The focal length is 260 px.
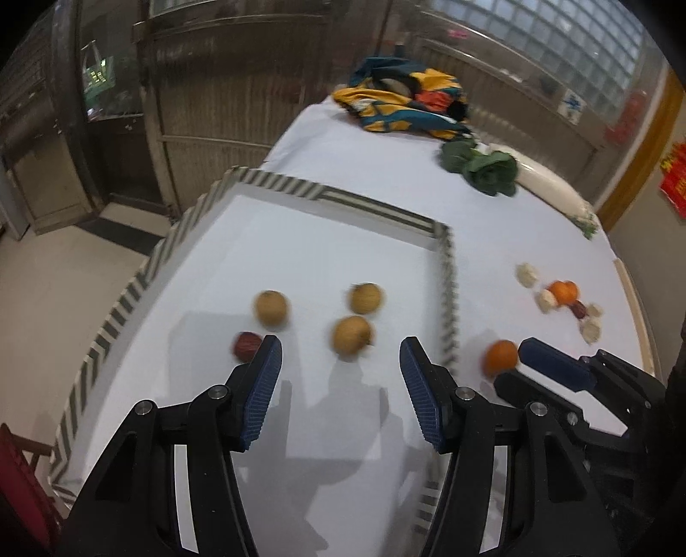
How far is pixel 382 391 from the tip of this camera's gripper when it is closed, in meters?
0.064

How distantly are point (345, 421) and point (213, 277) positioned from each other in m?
0.148

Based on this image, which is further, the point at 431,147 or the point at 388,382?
the point at 431,147

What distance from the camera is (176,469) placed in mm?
109

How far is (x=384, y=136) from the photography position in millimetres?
425

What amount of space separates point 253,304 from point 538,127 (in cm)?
79.8

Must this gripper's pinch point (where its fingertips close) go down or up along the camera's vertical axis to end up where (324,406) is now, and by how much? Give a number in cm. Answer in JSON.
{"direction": "down", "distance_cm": 4.7}

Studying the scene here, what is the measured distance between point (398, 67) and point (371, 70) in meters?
0.061

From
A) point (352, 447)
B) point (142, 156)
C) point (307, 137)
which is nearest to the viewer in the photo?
point (352, 447)

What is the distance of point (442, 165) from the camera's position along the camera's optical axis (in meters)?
0.395

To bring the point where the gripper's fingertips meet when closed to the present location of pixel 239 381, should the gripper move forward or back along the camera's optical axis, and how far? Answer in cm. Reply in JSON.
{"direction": "back", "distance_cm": 4.7}

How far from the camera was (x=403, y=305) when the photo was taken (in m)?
0.213

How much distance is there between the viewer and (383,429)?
15.2 centimetres

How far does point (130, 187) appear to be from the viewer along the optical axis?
109.7 centimetres

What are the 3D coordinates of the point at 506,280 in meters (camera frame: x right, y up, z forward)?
(0.190, -0.001, 0.260)

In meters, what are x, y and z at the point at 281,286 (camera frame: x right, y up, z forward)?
(-0.046, -0.005, 0.204)

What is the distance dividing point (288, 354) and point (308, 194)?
15.2 cm

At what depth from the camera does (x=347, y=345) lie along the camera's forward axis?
0.534 feet

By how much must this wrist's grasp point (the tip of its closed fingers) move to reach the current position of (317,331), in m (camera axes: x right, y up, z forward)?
(-0.016, -0.003, 0.057)

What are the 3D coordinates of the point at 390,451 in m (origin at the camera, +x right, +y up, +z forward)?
(0.033, -0.112, 0.143)

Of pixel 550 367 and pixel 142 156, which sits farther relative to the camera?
pixel 142 156

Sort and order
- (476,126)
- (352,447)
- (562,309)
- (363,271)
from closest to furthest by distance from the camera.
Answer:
(352,447)
(363,271)
(562,309)
(476,126)

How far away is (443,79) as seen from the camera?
0.429 metres

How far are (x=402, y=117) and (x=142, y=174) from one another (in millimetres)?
1316

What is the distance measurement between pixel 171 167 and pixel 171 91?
0.344 metres

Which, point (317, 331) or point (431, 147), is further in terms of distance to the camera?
point (431, 147)

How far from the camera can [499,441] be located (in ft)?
0.202
